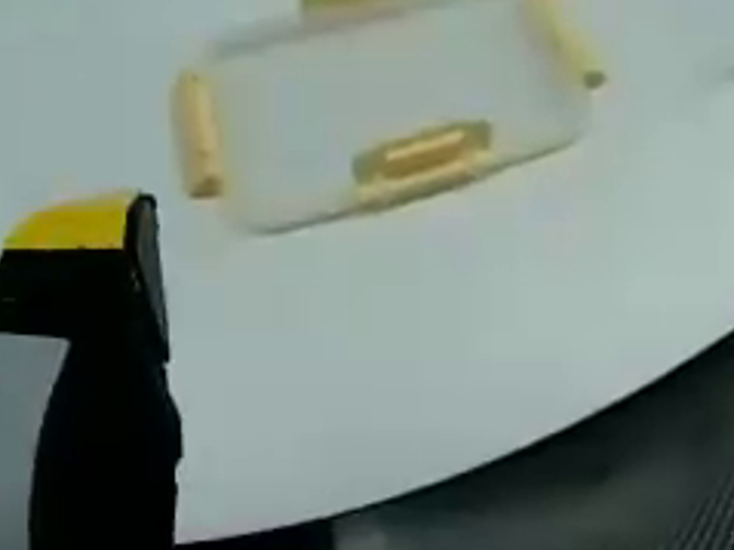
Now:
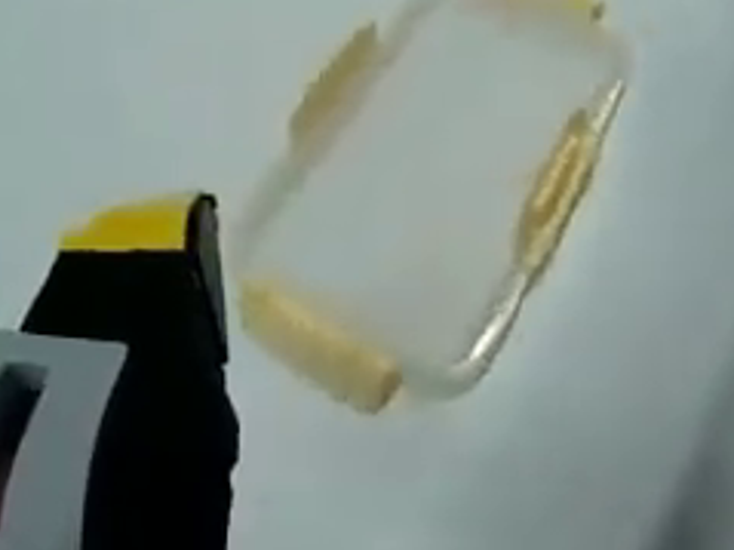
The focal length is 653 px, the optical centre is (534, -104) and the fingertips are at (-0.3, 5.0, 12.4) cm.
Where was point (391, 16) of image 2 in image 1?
out of view
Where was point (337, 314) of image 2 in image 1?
[222, 128]
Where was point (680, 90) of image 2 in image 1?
[605, 180]
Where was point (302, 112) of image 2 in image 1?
out of view
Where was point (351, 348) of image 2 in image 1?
[207, 149]
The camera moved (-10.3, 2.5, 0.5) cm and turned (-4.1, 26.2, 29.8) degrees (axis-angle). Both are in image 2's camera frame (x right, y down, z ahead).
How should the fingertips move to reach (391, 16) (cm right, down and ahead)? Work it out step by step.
Match in image 1: out of view, so can't triangulate
Depth by eye ≈ 30.6 cm
Right of the camera ≈ -6.9 cm
Down from the camera ≈ 5.8 cm
From the fingertips = (right, down, depth) - fingertips = (-6.9, 5.8, 30.6) - (-0.3, 5.0, 12.4) = (-6.6, 0.8, 18.2) cm
If I closed now, would that point be between the fingertips? no
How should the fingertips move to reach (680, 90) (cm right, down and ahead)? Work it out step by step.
Match in image 1: (605, 180)
Lens distortion: noticeable, but triangulation still works here
With the camera's turn undone = (605, 180) rotated by (4.1, -26.2, -29.8) degrees = (435, 134)
Disparity in x = 435 - 680 = -245 px
Pixels from centre = 435 - 534 = -99 px
Depth = (focal length * move right - pixels from centre * move ahead) / disparity = (653 * (-10.3) - (-99) * 0.5) / (-245) = (-6725.9 - (-49.5)) / (-245) = -6676.4 / (-245) = 27.3 cm
Right of the camera ≈ 6.4 cm
Down from the camera ≈ 8.5 cm
From the fingertips = (right, down, depth) - fingertips = (6.4, 8.5, 27.3) - (-0.3, 5.0, 12.4) = (6.7, 3.5, 14.9) cm
If I closed now, would that point be between the fingertips? no
